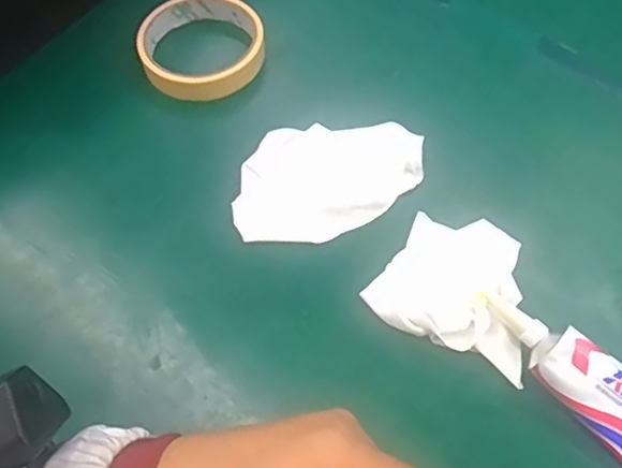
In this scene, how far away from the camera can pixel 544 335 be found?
311mm

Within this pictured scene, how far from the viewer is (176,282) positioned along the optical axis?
0.35 meters

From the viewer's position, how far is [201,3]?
449 mm

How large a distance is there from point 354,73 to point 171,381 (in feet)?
0.82

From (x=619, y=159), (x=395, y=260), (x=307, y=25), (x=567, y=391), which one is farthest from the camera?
(x=307, y=25)

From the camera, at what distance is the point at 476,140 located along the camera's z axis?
1.352 ft

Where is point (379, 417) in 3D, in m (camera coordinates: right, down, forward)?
(0.036, 0.096, 0.314)

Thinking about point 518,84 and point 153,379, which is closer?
point 153,379

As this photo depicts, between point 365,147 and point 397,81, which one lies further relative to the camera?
point 397,81

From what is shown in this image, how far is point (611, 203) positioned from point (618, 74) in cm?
11.1

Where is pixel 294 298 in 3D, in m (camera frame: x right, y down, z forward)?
(-0.010, 0.038, 0.349)

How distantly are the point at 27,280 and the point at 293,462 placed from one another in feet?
0.73

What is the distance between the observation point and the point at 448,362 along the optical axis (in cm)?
32.4

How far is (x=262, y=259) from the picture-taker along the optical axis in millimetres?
360

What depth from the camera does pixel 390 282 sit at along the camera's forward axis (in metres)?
0.34

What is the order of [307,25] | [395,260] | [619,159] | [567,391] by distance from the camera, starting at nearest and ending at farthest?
[567,391] → [395,260] → [619,159] → [307,25]

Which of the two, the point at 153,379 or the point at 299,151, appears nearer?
the point at 153,379

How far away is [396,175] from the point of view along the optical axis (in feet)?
1.25

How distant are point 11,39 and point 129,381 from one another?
0.26 metres

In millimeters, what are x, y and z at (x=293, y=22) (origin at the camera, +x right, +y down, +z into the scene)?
(-13, -161, 455)

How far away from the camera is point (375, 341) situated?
0.33m

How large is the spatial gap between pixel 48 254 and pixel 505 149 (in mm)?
303

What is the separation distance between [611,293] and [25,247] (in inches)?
13.87
